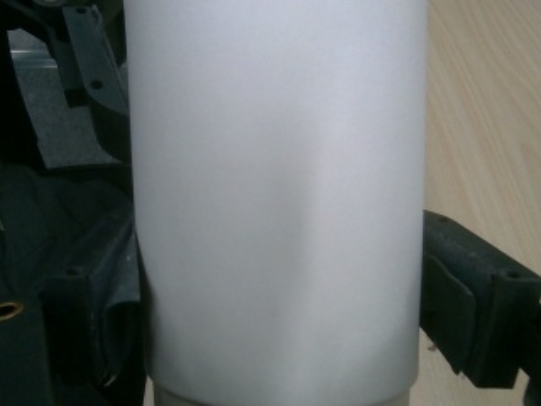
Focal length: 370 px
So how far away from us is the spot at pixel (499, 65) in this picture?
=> Roughly 319 mm
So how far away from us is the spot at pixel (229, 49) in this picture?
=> Roughly 60 mm
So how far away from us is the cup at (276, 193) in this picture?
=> Roughly 64 mm
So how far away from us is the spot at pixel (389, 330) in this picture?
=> Roughly 75 mm
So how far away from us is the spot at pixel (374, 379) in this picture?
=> Roughly 74 mm
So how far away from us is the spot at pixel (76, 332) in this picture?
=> Roughly 63 mm
